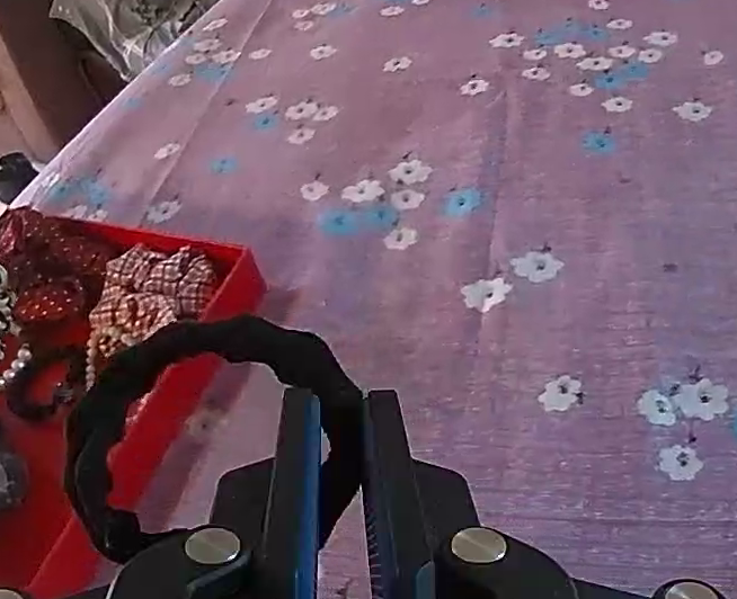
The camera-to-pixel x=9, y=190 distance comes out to 74.1 inches.
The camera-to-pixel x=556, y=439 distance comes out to 12.2 inches.
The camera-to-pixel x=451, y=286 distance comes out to 15.2 inches.
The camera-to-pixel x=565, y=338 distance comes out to 13.6 inches.
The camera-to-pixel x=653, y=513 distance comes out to 10.8 inches.
